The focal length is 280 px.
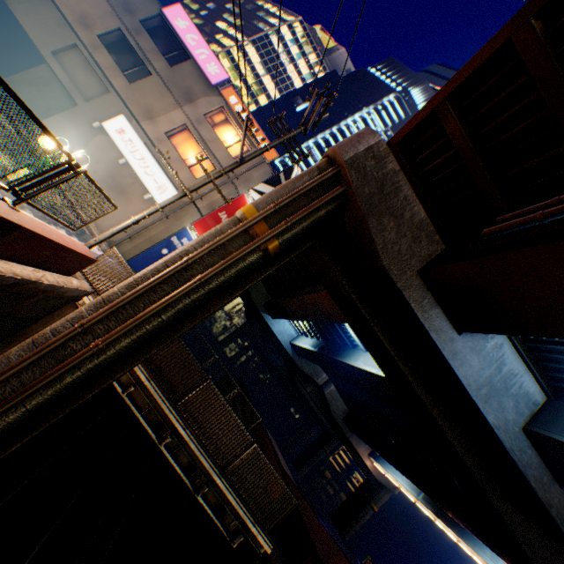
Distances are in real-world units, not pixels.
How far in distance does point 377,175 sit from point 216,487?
34.4 feet

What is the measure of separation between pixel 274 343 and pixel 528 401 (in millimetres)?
27587

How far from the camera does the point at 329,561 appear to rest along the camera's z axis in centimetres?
1365

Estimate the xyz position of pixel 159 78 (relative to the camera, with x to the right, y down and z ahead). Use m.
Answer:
(-8.30, -13.71, 19.03)

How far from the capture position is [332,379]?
36.0 meters

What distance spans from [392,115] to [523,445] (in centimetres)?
6492

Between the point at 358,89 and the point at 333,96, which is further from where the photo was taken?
the point at 358,89

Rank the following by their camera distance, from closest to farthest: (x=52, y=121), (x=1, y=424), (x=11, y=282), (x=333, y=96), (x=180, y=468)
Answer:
(x=11, y=282)
(x=1, y=424)
(x=333, y=96)
(x=180, y=468)
(x=52, y=121)

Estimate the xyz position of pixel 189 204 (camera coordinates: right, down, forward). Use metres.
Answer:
(-6.01, -5.04, 18.22)

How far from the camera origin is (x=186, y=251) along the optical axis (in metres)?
7.08

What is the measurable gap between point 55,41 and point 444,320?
26737mm

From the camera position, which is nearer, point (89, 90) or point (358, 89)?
point (89, 90)

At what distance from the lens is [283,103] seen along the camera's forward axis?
52188 mm

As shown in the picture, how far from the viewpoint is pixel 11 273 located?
16.4 feet

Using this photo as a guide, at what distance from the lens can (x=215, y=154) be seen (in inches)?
762

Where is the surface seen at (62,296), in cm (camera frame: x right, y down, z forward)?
(-557, 37, 714)

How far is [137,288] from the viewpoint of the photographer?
6.42m

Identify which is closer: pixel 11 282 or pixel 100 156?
pixel 11 282

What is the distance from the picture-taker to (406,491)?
90.4 ft

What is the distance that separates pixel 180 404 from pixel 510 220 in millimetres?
9779

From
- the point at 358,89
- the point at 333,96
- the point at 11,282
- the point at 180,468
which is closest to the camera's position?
the point at 11,282

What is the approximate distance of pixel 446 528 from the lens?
22.9 meters

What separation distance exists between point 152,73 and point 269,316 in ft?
78.9
